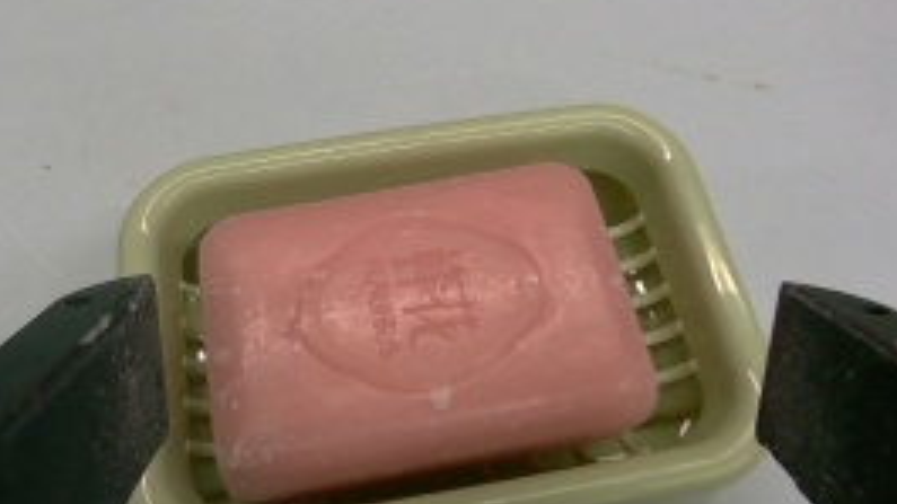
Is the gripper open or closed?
The gripper is open.
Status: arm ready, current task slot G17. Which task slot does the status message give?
Slot G17.
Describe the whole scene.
A rectangular pink bar of soap with an oval outline and markings pressed into its top rests in a pale green dish with a slatted base. The dish sits on a plain whitish surface with a few small marks. Two dark gripper fingers are visible, one on each side of the photo.
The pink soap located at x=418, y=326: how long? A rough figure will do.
I make the pink soap located at x=418, y=326 about 7 cm.
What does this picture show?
It shows a pink bar of soap in a pale green dish on a light surface, with dark gripper fingers at the left and right edges.
